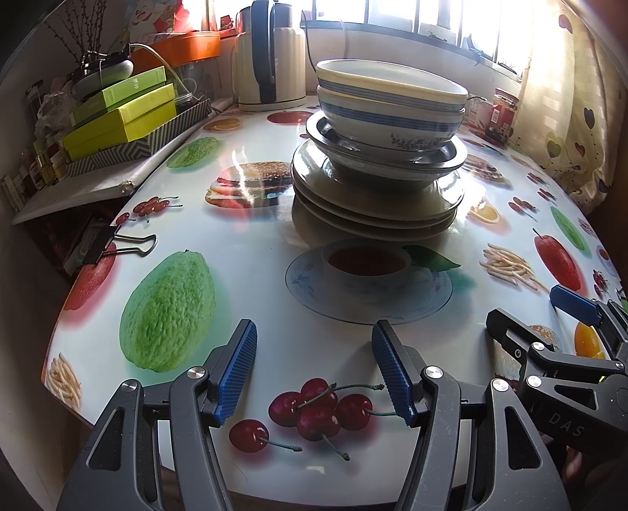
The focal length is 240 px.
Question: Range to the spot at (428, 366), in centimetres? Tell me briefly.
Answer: The camera is separated from the spot at (428, 366) by 7.4 cm.

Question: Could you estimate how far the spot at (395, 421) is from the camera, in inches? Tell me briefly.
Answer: The z-distance from the camera to the spot at (395, 421) is 3.7 in.

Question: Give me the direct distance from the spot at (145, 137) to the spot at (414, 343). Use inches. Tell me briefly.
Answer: Measured in 3D, the distance from the spot at (145, 137) to the spot at (414, 343) is 16.5 in.

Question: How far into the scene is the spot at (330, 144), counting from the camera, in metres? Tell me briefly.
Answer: The depth of the spot at (330, 144) is 0.142 m.

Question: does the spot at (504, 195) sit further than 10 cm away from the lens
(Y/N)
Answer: Y

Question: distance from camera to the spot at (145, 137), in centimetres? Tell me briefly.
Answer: From the lens, the spot at (145, 137) is about 26.6 cm away.

